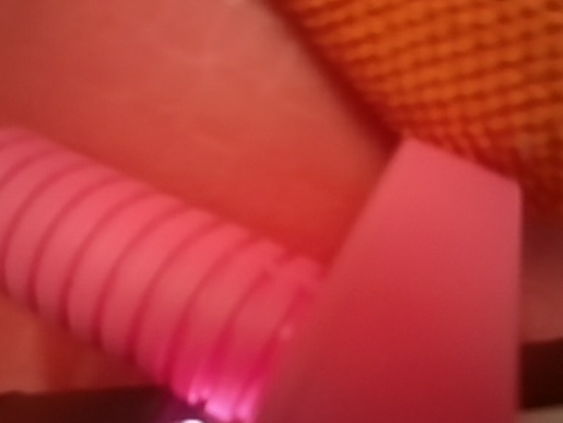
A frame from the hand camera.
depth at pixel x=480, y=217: 5 cm
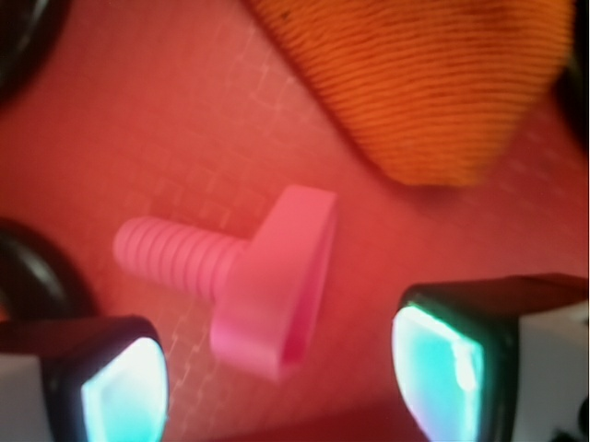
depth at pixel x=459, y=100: 6 cm
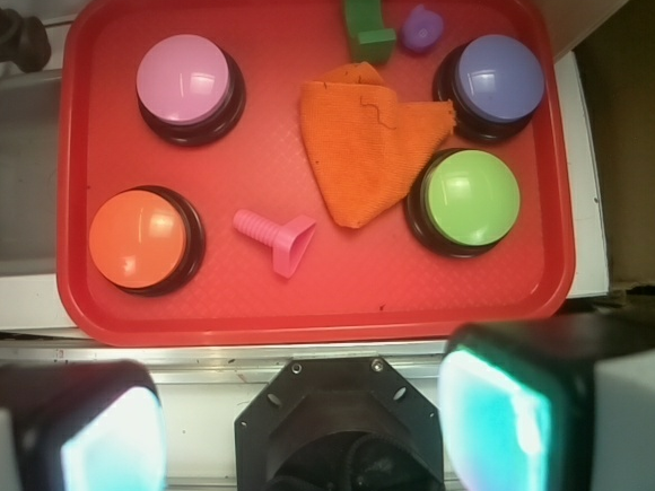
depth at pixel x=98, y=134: 29 cm
